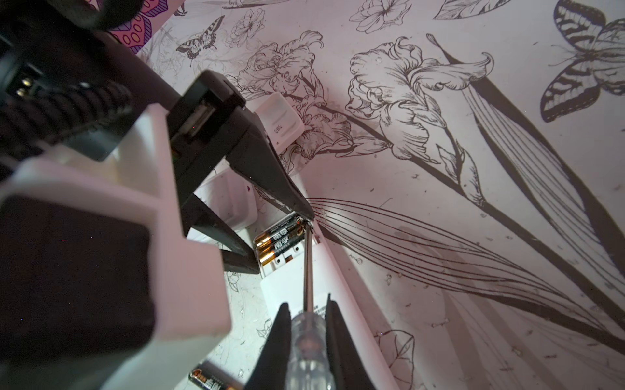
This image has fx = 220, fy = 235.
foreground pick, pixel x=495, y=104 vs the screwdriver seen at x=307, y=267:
the screwdriver seen at x=307, y=267
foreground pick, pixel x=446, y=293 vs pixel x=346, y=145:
pixel x=446, y=293
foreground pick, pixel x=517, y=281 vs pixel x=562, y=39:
pixel x=517, y=281
